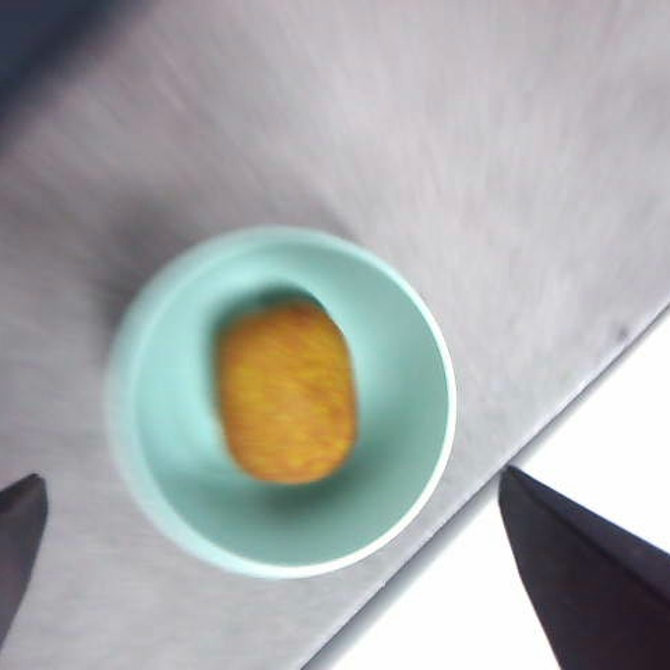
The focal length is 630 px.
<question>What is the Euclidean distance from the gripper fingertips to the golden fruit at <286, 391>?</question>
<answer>From the fingertips, the distance to the golden fruit at <286, 391> comes to 10.7 cm.</answer>
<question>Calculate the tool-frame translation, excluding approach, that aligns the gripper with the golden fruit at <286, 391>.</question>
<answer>In the tool frame, pointing the fingers straight at the golden fruit at <286, 391> calls for a shift of 0.3 cm to the right and 2.8 cm down.</answer>
